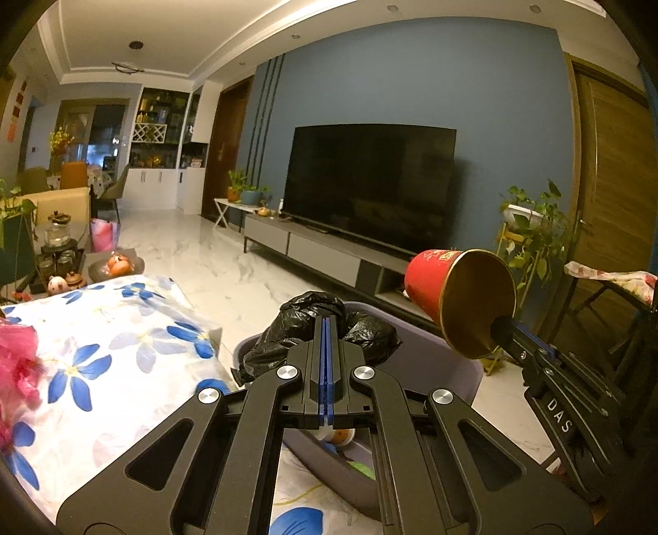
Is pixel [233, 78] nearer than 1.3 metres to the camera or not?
no
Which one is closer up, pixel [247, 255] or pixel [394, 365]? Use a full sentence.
Comparing pixel [247, 255] with pixel [394, 365], the nearer to the camera is pixel [394, 365].
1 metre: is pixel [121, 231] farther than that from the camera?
yes
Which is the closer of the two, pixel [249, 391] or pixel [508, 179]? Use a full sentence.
Depth-wise, of pixel [249, 391] and pixel [508, 179], the nearer is pixel [249, 391].
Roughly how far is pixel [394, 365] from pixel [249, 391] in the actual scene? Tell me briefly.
Straight-line distance, pixel [394, 365] to pixel [249, 391]: 0.32 metres.
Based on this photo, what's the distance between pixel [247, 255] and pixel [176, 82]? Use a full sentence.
Pixel [176, 82] lies at a distance from pixel [247, 255] of about 3.89 metres.
